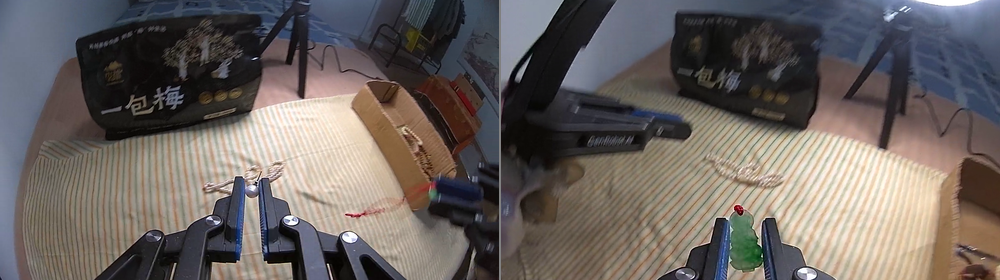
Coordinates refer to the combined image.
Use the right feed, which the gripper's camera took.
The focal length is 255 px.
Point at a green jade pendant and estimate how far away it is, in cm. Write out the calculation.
Position in the image: (745, 249)
Opposite edges: (745, 209), (746, 272)
Span in pixels = √((746 - 745)² + (272 - 209)²) = 63 px
Real span ≈ 3.3 cm
Distance from the camera = focal length × real span / span in pixels = 255 × 3.3 / 63 = 13.4 cm
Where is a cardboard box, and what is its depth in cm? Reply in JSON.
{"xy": [953, 216], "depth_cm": 18.0}
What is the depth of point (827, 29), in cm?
67.8
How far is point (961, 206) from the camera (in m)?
0.239
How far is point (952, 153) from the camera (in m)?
0.315
